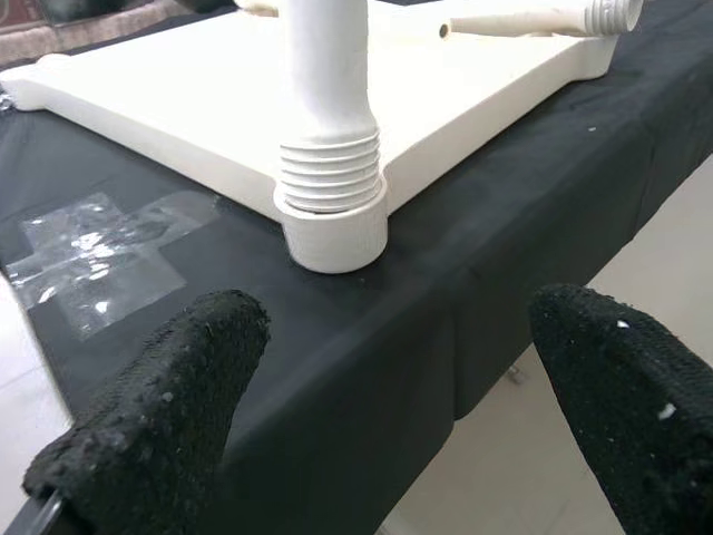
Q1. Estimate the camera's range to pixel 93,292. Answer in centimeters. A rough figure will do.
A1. 24cm

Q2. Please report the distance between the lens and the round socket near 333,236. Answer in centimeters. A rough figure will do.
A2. 22cm

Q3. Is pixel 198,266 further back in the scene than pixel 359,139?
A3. yes

